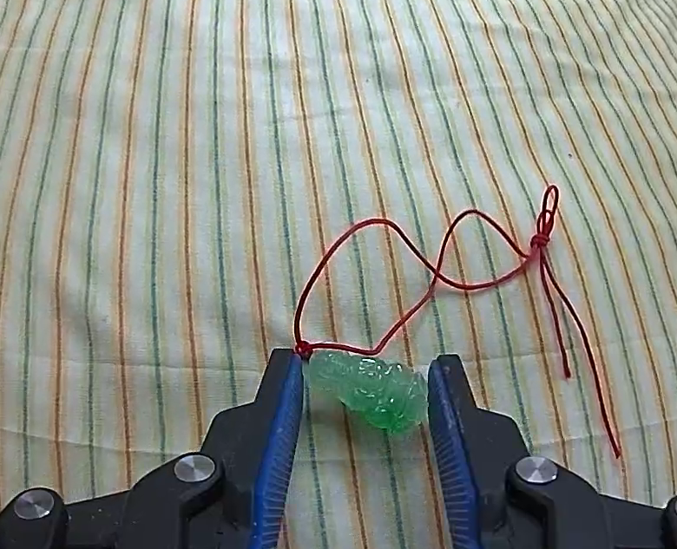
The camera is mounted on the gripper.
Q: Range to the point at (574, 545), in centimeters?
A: It's about 6.2 centimeters away.
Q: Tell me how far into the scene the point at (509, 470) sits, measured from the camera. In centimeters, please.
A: Maybe 8.0 centimeters.
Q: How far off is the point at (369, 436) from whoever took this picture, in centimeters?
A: The camera is 12.8 centimeters from the point at (369, 436).
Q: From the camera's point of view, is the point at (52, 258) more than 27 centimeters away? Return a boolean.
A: false
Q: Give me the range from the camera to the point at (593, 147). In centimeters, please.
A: Its depth is about 17.3 centimeters.
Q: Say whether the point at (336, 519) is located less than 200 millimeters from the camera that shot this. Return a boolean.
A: true
